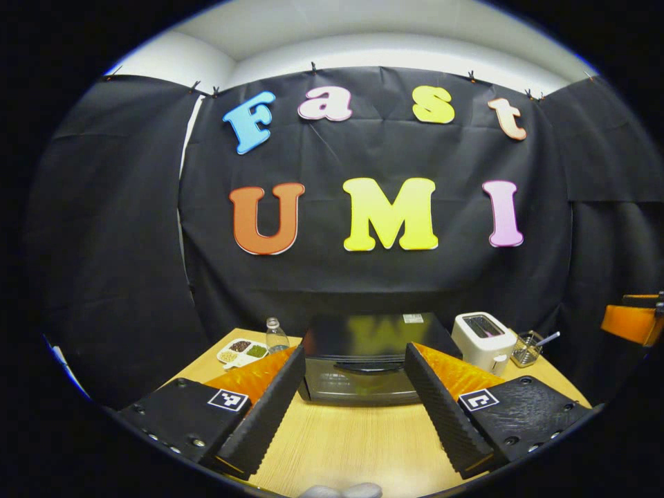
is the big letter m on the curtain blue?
no, it's yellow
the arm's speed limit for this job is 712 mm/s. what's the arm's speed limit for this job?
the arm's speed limit is 712 mm/s.
Verify: point (x=442, y=113) has smaller depth from the camera than point (x=396, y=402). (Y/N)
N
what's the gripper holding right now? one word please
nothing
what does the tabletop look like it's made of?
light-coloured wood
Estimate how far from the lens the spot at pixel (x=361, y=366) is. A rough figure will do.
32 cm
